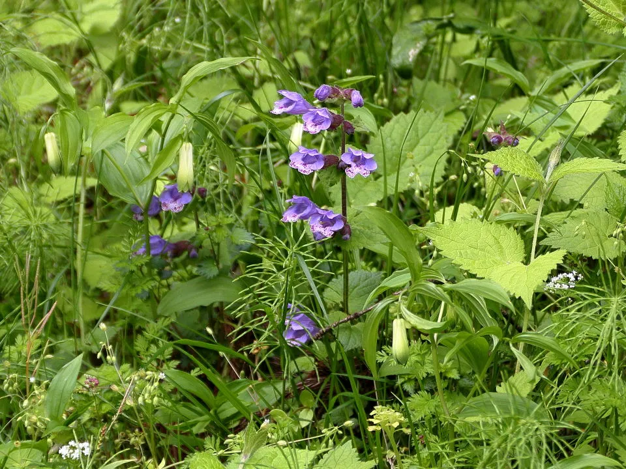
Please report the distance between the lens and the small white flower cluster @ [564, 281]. roughly 0.546m
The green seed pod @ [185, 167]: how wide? roughly 0.008m
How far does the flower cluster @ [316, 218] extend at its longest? roughly 0.040m
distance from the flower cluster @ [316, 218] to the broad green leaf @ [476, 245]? roughly 0.100m
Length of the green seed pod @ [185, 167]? roughly 0.027m
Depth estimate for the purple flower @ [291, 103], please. roughly 0.575m
